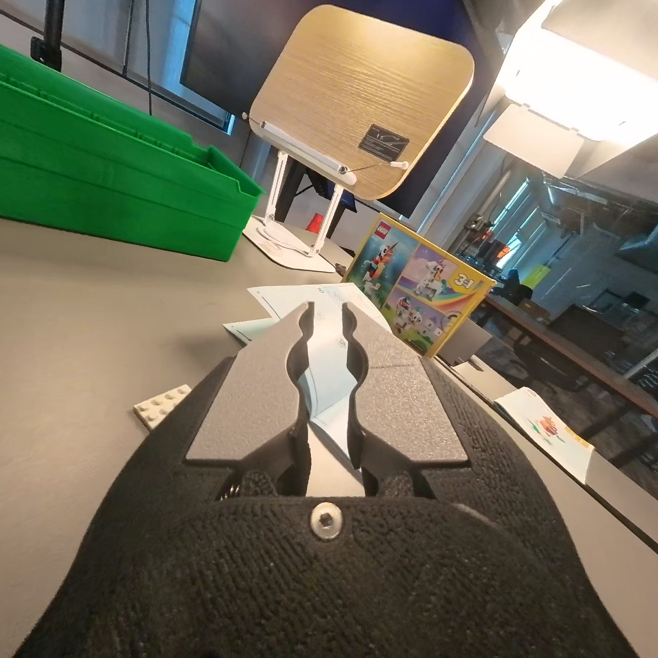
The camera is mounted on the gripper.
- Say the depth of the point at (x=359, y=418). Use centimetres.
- Approximately 7.4 centimetres.
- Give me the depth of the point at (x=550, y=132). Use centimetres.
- Maybe 54.1 centimetres.
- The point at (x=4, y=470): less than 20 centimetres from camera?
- Yes.
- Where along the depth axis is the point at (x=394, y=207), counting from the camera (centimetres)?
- Roughly 203.7 centimetres.
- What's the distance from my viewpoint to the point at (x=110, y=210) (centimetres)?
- It's about 26.2 centimetres away.
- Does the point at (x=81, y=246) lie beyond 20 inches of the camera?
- No.
